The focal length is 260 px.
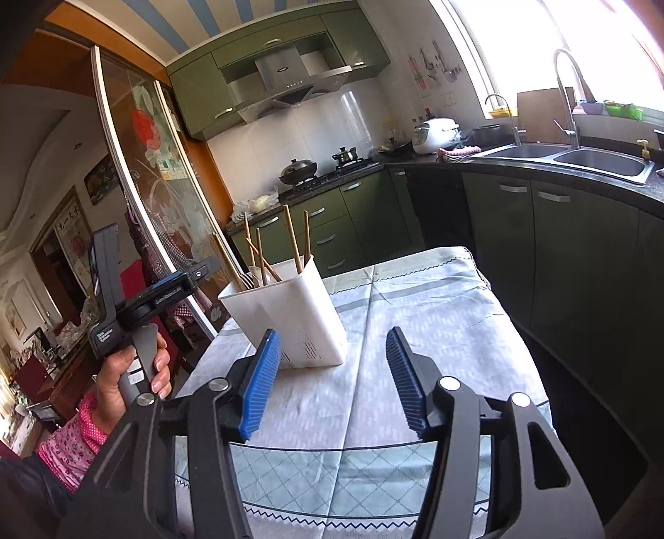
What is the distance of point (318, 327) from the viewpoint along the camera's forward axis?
323 millimetres

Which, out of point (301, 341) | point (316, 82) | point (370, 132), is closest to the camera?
point (301, 341)

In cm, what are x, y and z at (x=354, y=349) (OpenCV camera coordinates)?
(3.7, 11.4, 37.5)

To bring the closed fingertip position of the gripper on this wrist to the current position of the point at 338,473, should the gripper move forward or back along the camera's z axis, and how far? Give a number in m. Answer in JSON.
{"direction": "forward", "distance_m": 0.080}

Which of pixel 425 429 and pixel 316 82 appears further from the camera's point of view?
pixel 316 82

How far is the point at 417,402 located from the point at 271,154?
234.2cm

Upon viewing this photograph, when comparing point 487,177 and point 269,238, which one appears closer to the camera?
point 487,177

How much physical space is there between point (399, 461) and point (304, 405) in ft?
0.51

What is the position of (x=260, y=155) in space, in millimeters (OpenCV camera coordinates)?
(-621, -1059, 2053)

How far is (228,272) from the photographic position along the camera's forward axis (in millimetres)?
1562

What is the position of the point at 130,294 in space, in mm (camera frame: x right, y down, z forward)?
(-925, 96, 922)

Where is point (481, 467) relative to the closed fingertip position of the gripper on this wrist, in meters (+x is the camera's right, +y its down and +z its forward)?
(0.139, 0.142, 0.023)

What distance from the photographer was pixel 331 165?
2.16 meters

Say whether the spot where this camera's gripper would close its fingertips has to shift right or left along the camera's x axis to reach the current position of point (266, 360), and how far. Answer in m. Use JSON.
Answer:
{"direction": "left", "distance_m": 0.027}

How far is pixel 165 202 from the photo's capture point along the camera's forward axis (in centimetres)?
105.1

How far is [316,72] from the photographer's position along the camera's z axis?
1815mm

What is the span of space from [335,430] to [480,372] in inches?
7.27

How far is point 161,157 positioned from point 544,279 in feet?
6.16

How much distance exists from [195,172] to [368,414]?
1.86 metres

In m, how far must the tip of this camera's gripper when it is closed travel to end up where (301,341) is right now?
0.22

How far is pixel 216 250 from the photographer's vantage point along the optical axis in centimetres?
150.7

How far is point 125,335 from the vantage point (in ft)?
0.57

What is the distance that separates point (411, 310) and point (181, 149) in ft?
5.76

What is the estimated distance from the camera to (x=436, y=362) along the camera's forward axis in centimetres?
29.1

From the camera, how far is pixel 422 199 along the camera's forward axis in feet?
4.69

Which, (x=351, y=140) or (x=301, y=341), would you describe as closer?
(x=301, y=341)

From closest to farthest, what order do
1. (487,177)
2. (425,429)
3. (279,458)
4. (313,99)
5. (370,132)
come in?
(425,429) → (279,458) → (487,177) → (313,99) → (370,132)
